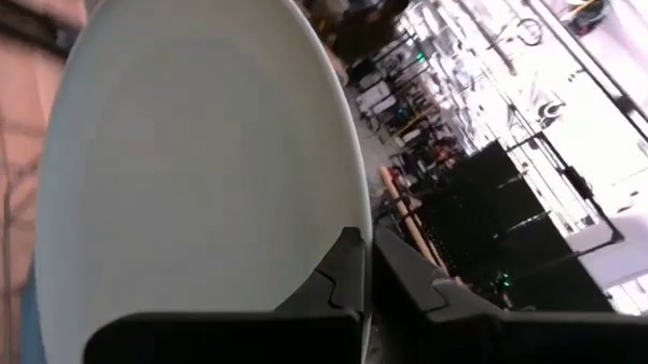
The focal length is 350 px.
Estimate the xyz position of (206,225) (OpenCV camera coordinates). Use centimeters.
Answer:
(-5.0, 1.9, 15.0)

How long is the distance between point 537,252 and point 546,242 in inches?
3.58

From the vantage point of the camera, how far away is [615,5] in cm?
279.1

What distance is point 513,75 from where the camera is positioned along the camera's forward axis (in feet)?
9.903

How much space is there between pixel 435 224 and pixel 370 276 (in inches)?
83.34

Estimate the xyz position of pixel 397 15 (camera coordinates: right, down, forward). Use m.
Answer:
(0.620, -1.406, 2.904)

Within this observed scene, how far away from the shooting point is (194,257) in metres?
0.152

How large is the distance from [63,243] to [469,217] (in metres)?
2.050

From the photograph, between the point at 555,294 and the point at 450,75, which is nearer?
the point at 555,294

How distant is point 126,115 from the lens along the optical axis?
17.3 cm

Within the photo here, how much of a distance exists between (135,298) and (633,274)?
304.9cm

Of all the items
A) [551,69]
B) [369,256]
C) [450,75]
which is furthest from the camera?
[450,75]

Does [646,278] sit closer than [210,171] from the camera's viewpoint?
No

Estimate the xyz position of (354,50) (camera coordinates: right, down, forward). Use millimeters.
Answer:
(258, -1125, 2948)

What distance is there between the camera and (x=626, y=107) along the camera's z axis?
7.824 ft

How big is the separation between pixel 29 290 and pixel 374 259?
0.410m

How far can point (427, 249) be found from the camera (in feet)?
6.751

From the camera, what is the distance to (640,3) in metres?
2.681

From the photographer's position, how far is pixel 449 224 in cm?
204.1

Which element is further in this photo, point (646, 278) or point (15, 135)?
point (646, 278)

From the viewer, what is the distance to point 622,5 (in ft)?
9.050

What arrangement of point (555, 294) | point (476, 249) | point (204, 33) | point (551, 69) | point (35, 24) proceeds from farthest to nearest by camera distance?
1. point (551, 69)
2. point (555, 294)
3. point (476, 249)
4. point (35, 24)
5. point (204, 33)
